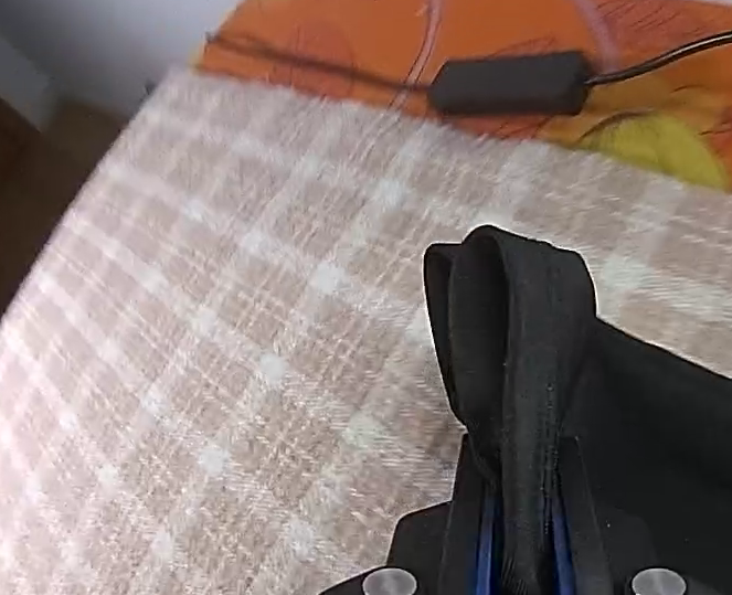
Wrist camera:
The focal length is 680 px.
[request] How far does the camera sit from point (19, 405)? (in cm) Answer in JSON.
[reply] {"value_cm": 34}
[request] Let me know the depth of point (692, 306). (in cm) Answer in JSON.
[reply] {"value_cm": 17}
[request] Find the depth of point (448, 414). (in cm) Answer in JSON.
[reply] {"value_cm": 20}
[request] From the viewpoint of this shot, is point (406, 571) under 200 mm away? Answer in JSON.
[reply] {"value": true}
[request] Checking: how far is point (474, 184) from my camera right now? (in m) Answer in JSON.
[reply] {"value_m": 0.23}
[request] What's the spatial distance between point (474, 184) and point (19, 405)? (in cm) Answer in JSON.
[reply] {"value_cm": 27}
